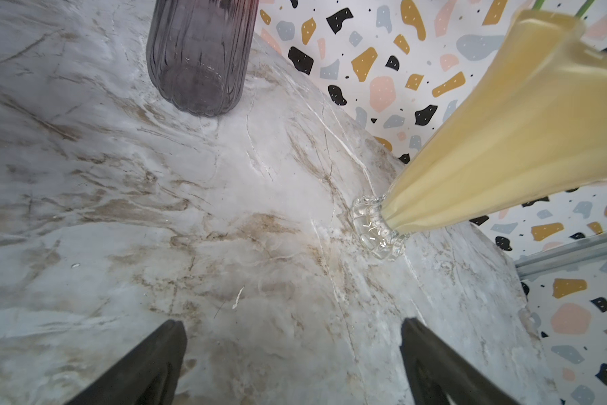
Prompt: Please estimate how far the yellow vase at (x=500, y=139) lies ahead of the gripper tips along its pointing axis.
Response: 11.1 cm

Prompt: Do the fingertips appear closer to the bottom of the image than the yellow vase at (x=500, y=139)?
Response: Yes

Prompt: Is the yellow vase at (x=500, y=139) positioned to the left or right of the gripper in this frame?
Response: Right

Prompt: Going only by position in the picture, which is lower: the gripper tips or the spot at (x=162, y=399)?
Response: The spot at (x=162, y=399)

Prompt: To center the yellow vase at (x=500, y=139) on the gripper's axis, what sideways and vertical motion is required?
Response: Right by 15.5 cm / up by 4.9 cm

